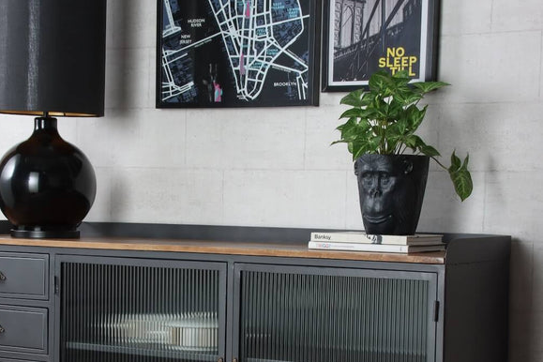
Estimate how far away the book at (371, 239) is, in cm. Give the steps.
Endpoints: (310, 236), (442, 239)
Actual span ~ 34.2 cm
Apparent span = sqrt((442 - 310)**2 + (239 - 236)**2) = 132 px
Focal length ~ 1130 px
Distance from the camera = focal length * actual span / apparent span = 1130 * 34.2 / 132 = 292.8 cm
